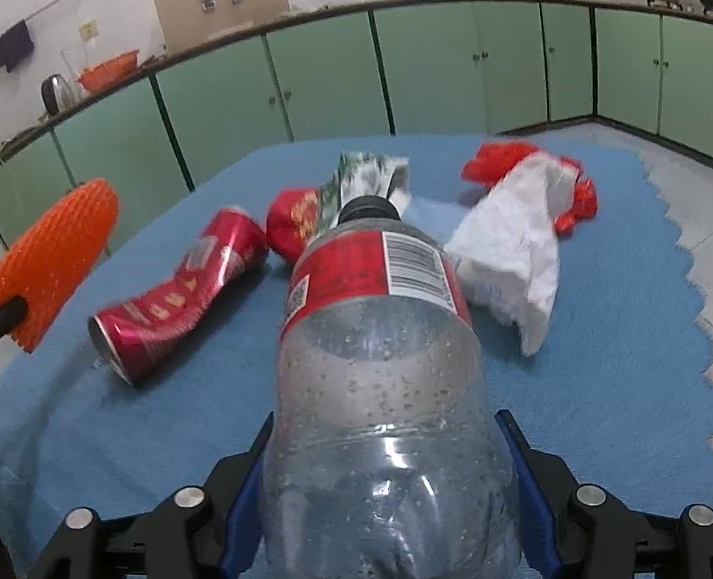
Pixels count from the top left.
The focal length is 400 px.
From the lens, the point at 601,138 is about 1.77 m away.
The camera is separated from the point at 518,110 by 1.78 m.
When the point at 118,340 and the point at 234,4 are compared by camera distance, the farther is the point at 234,4.
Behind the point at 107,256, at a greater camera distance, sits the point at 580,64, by 0.30 m.
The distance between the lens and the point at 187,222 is 0.44 m.
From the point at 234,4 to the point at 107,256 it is 1.17 m.
